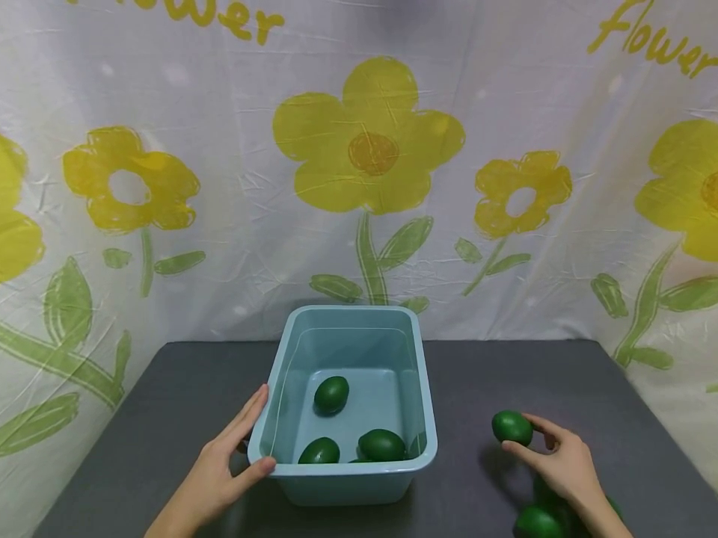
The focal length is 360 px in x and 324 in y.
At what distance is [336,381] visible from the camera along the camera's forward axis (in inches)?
26.58

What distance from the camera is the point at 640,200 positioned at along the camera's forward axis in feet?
1.971

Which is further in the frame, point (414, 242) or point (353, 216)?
point (414, 242)

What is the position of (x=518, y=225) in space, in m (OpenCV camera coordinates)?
(0.290, -0.088, 0.629)

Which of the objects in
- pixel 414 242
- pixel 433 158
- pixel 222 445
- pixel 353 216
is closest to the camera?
pixel 222 445

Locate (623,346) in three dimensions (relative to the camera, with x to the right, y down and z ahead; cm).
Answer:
(57.6, 18.9, 72.7)

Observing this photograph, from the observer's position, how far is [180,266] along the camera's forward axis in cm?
68.9

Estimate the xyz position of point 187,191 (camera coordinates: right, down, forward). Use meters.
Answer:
(-0.263, -0.132, 0.589)

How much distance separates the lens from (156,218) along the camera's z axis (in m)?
0.614

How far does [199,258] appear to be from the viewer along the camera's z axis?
0.678m

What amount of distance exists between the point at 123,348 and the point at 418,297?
540mm

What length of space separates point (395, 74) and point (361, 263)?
1.145 feet

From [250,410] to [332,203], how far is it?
1.149 feet

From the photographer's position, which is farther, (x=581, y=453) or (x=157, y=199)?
(x=157, y=199)

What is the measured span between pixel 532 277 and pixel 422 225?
0.280m

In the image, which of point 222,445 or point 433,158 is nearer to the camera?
point 222,445

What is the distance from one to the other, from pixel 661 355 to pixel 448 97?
64.8 centimetres

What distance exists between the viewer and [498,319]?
789mm

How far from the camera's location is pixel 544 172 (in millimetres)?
565

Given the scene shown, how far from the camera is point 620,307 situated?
0.713 m

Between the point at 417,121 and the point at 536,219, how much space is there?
0.303 metres

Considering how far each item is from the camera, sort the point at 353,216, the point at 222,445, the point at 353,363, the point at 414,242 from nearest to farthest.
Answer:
1. the point at 222,445
2. the point at 353,216
3. the point at 414,242
4. the point at 353,363

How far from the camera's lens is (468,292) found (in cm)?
73.1
